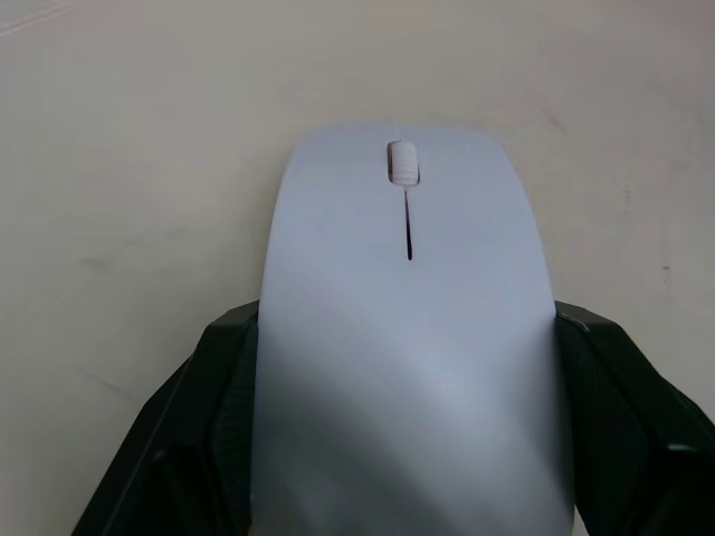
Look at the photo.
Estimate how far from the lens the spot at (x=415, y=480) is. 2.7in
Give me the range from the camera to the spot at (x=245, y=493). 2.8in
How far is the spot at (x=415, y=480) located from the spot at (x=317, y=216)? 2.1in
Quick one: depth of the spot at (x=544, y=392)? 3.0in
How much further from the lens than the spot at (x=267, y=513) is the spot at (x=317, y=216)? 0.8in
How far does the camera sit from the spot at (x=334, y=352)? 3.0in
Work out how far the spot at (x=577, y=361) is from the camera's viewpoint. 3.0in
